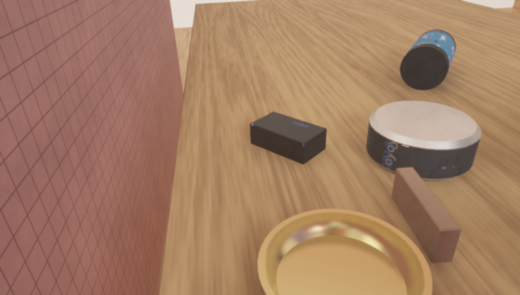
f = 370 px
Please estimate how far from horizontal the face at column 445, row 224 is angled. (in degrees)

approx. 0°

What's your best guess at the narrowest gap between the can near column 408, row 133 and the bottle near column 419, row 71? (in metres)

approx. 0.119 metres

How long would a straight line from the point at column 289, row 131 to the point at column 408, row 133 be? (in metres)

approx. 0.095 metres

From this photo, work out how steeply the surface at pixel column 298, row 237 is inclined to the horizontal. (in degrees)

approx. 48°

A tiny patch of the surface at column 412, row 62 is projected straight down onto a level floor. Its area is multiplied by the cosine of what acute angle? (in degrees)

approx. 90°

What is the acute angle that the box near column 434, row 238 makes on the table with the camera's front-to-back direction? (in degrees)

approx. 3°

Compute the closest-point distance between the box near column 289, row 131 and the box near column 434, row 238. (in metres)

approx. 0.076 metres

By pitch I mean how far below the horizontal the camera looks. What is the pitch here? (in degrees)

approx. 29°

